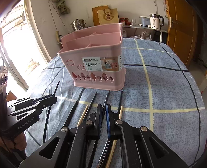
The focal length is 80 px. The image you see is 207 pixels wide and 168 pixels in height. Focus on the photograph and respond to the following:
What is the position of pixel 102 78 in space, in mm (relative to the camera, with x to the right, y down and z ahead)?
(0, -19, 175)

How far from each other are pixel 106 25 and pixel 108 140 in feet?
0.82

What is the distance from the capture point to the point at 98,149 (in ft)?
0.35

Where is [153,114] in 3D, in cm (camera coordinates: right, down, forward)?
(10.0, 5.5, 12.7)

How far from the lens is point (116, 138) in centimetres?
6.2

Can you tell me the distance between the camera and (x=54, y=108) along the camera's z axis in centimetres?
18.5

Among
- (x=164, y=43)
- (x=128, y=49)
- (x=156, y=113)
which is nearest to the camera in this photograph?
(x=156, y=113)

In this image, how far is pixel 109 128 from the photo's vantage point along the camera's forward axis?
0.07 m

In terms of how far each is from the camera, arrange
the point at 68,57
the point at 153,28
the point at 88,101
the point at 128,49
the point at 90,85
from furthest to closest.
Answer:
the point at 153,28
the point at 128,49
the point at 90,85
the point at 88,101
the point at 68,57

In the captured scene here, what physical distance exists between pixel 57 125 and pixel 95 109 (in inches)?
4.08

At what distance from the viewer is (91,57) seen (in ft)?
0.45

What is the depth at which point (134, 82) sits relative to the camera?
19.0 centimetres

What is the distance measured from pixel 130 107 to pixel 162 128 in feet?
0.27

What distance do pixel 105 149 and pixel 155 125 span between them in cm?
10.1

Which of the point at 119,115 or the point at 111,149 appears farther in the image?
the point at 119,115

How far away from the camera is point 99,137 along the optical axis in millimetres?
61

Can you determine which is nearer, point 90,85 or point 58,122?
point 58,122

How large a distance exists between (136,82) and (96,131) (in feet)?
0.53

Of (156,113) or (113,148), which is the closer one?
(113,148)

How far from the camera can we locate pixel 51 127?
146mm

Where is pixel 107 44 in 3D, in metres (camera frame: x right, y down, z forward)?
(0.009, -0.089, 0.152)

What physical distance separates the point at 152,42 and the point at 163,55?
0.18 m

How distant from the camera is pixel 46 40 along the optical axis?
2.971 feet
